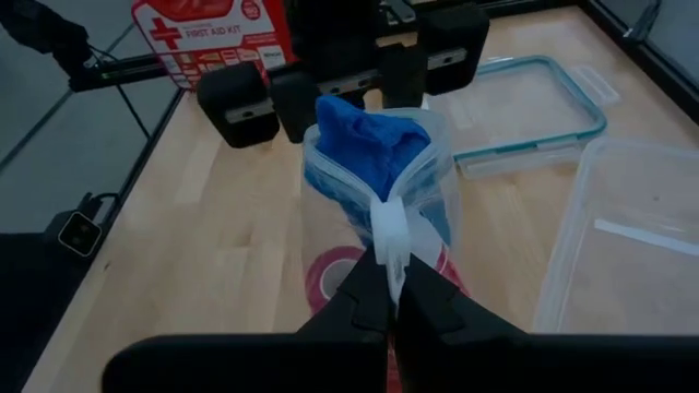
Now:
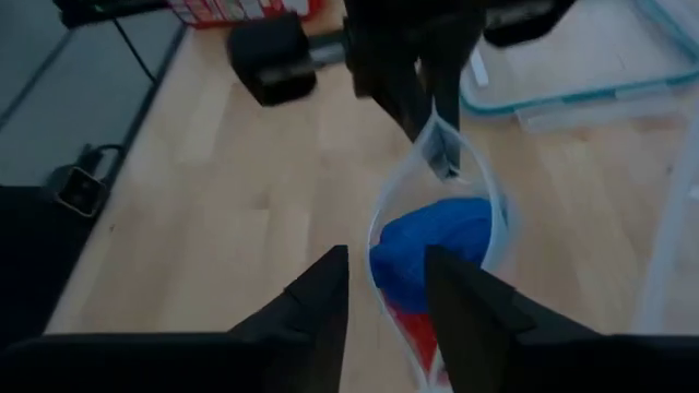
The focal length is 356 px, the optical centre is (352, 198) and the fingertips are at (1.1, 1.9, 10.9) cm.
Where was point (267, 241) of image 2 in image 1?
[245, 276]
